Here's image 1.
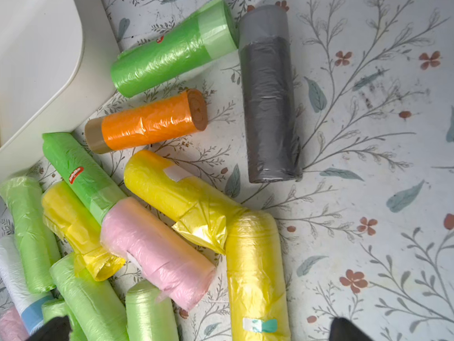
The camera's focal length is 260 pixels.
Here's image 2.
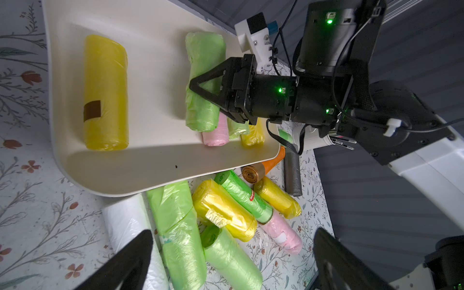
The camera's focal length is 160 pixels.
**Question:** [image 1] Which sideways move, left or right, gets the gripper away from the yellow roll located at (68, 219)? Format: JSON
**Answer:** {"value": "right"}

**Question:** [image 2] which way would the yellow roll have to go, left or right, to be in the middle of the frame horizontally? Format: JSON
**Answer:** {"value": "right"}

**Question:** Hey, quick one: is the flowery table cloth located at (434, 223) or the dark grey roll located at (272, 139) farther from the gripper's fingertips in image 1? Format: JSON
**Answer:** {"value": "flowery table cloth"}

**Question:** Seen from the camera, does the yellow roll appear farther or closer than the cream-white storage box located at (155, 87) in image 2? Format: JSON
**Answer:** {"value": "closer"}

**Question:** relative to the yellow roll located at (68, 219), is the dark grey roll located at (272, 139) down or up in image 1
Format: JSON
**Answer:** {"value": "up"}

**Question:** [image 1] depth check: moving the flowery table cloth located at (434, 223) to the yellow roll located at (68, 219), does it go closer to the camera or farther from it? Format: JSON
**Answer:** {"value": "farther"}

